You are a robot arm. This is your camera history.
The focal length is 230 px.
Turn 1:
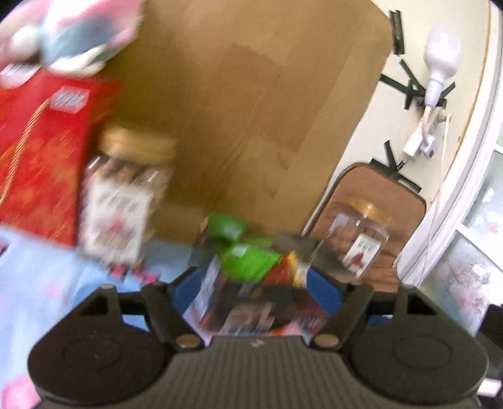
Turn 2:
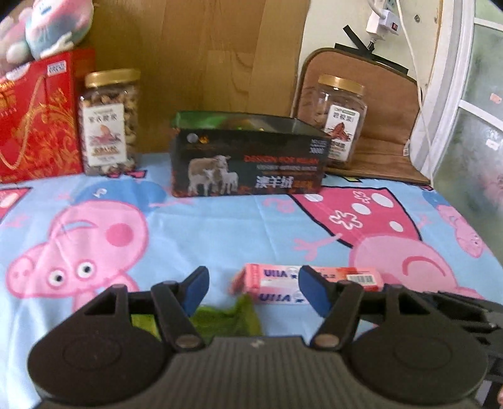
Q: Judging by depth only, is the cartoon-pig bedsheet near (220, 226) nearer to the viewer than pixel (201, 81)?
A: Yes
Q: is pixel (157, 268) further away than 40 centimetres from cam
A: No
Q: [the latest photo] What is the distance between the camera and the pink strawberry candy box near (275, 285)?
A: 16.1 centimetres
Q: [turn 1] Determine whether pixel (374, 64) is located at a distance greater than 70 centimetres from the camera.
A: No
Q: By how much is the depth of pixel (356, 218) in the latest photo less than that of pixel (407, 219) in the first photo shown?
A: 25.2 centimetres
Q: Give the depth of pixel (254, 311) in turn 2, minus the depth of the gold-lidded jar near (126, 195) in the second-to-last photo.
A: -5.0 centimetres
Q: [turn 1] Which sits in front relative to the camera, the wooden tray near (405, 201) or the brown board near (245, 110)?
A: The brown board
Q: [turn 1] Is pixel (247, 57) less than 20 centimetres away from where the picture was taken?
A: No
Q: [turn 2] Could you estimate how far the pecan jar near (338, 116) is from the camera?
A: 36.0 centimetres
